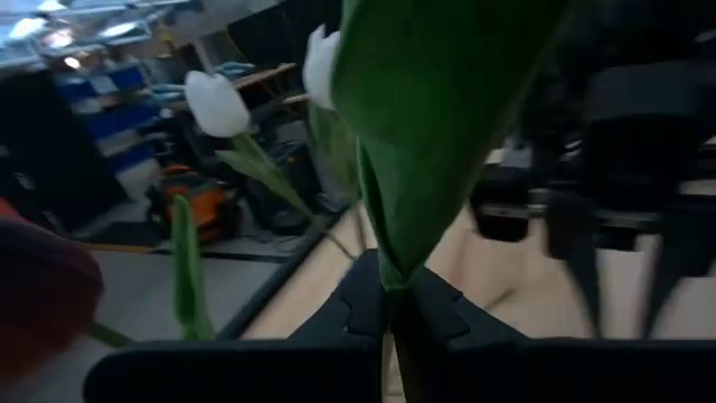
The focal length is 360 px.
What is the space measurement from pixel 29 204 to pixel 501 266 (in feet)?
15.272

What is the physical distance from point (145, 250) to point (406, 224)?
11.652ft

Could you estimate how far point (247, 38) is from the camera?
4405 millimetres

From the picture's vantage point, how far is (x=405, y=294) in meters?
0.081

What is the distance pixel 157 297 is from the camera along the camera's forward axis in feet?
7.714

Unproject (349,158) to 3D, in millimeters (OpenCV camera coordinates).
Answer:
(-7, -31, 243)

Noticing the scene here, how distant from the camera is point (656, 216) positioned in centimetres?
20.5

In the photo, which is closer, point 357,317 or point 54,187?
point 357,317

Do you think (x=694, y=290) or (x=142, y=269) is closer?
(x=694, y=290)

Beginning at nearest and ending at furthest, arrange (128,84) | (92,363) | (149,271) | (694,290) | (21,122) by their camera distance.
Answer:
1. (694,290)
2. (92,363)
3. (149,271)
4. (21,122)
5. (128,84)

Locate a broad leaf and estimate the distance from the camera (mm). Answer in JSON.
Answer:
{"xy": [436, 134], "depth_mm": 60}

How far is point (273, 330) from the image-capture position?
1.580 ft

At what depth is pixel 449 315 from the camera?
0.066 m

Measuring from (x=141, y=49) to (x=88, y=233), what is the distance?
7.194ft

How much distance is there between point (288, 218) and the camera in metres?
2.595

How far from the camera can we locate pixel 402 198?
0.069 m

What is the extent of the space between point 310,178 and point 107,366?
2.695 metres

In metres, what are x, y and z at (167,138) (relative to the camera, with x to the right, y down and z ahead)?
(-1.938, -0.665, 3.613)
